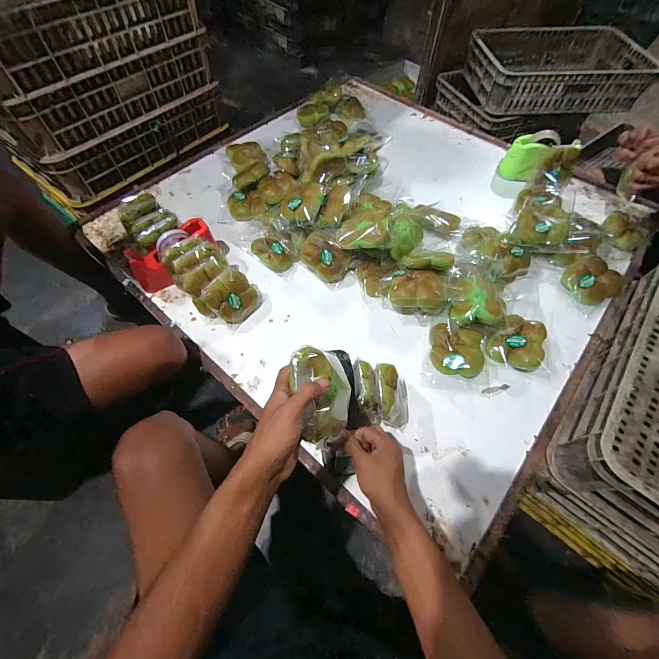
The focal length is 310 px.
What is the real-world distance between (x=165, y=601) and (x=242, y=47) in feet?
8.216

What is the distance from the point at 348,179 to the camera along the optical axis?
83.6 cm

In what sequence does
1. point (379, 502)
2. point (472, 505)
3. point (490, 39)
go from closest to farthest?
point (379, 502) → point (472, 505) → point (490, 39)

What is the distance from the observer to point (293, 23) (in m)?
1.712

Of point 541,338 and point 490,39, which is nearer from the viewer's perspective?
point 541,338

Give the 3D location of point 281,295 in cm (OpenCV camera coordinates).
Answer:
(-11.7, -8.3, 75.9)

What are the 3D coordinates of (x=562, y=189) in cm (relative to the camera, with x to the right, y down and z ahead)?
(68.7, -41.3, 92.0)

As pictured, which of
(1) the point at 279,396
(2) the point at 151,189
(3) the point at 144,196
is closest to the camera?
(1) the point at 279,396

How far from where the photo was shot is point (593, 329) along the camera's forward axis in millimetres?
697

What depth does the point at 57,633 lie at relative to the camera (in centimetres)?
64.4

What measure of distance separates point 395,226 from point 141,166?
78.8 cm

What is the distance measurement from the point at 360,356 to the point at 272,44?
2.096 meters

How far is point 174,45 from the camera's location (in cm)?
84.5

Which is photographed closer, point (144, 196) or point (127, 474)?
point (127, 474)

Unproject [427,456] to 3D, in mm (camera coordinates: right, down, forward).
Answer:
(182, 236, 581)

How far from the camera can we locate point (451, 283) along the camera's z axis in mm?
705

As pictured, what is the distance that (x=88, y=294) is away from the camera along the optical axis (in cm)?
105.1

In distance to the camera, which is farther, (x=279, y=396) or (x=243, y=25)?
(x=243, y=25)

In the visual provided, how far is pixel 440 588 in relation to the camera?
1.173 feet

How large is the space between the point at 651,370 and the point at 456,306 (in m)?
0.443

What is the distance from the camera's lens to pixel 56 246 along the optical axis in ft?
3.024

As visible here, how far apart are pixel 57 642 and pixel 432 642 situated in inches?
31.19

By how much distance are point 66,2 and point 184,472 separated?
0.982 metres
